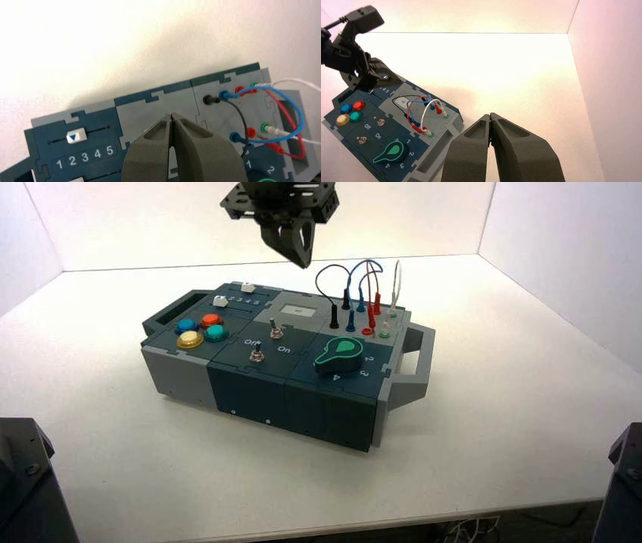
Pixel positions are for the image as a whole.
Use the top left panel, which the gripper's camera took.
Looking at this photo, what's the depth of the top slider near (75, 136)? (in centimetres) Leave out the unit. 19.0
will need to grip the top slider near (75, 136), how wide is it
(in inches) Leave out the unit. 0.6
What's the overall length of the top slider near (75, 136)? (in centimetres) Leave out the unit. 2.2
